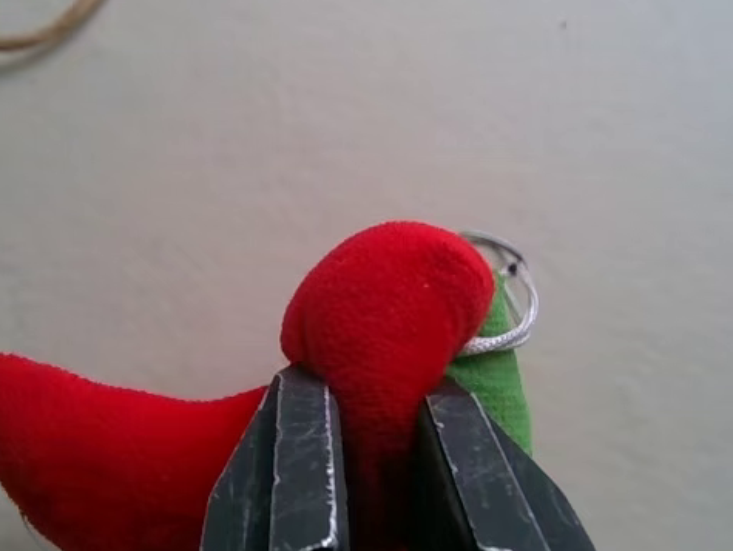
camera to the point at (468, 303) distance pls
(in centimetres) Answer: 8.7cm
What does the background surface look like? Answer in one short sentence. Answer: It is a plain, pale greyish surface.
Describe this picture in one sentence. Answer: A dark, scuffed gripper is at a soft red plush item with a green part and a silvery cord loop, against a plain pale surface.
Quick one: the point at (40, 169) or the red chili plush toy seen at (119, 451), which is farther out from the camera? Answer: The point at (40, 169)
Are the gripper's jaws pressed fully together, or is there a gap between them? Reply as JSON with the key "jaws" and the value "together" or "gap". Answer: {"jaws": "gap"}
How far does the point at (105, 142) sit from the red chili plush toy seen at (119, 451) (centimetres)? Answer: 8.4cm
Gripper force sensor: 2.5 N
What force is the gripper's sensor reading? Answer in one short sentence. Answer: The gripper force sensor reads 2.5 N.
